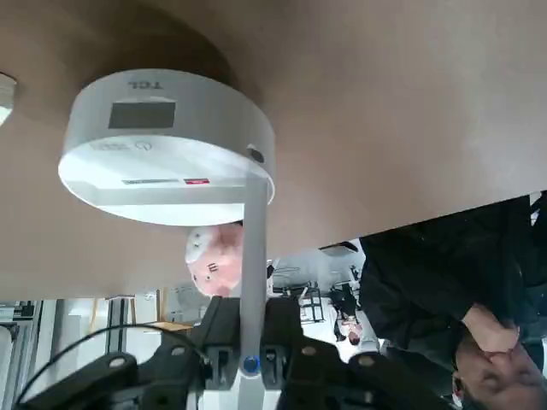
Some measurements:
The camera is 14.2 cm above the table.
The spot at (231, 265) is 6.1 cm above the table.
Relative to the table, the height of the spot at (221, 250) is 4.7 cm.
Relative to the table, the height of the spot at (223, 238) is 3.1 cm.
